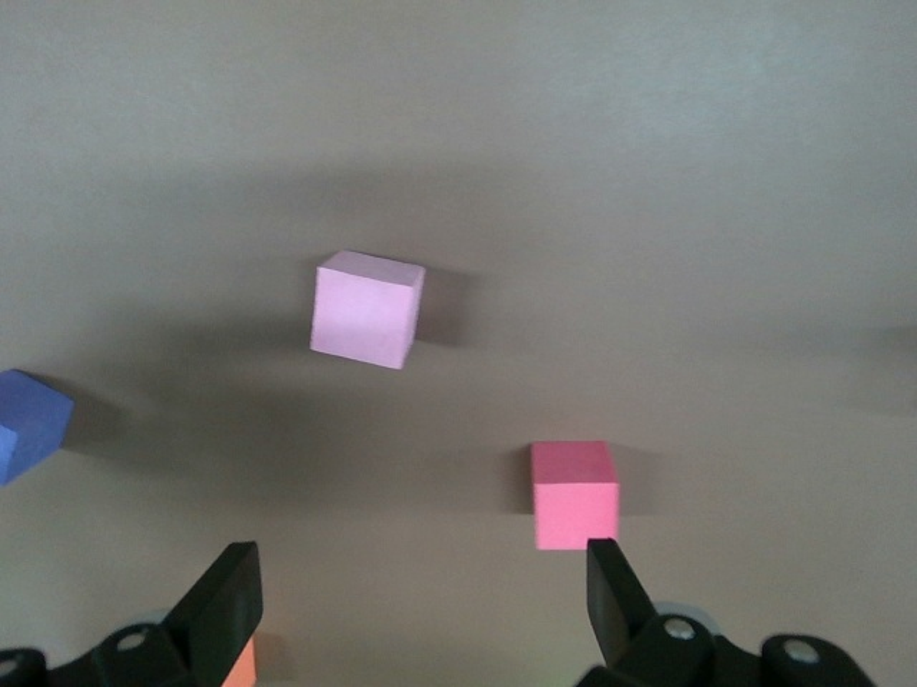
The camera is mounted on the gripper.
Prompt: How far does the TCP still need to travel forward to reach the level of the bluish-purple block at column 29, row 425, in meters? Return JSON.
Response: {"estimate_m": 0.269}

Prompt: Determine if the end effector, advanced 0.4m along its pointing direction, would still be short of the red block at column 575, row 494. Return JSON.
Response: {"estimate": false}

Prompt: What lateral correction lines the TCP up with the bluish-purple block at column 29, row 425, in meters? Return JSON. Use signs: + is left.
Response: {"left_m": 0.327}

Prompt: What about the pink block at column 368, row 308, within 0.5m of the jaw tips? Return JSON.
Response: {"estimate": true}

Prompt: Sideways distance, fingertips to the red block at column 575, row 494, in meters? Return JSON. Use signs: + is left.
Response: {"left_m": -0.095}

